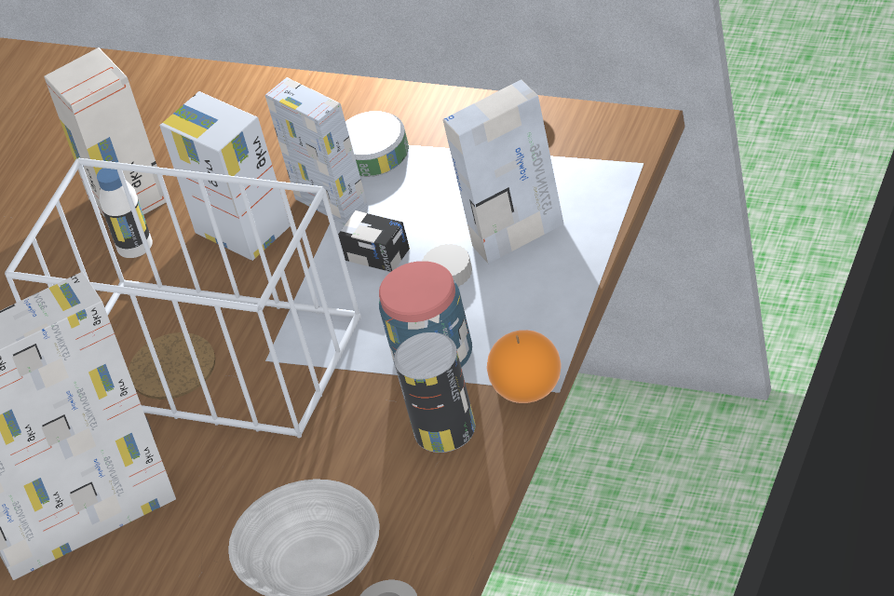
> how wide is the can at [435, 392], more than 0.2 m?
no
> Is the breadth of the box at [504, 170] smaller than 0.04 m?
no
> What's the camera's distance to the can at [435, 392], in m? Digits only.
2.79
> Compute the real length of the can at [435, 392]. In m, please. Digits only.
0.13
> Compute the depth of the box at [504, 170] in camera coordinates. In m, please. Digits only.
2.98
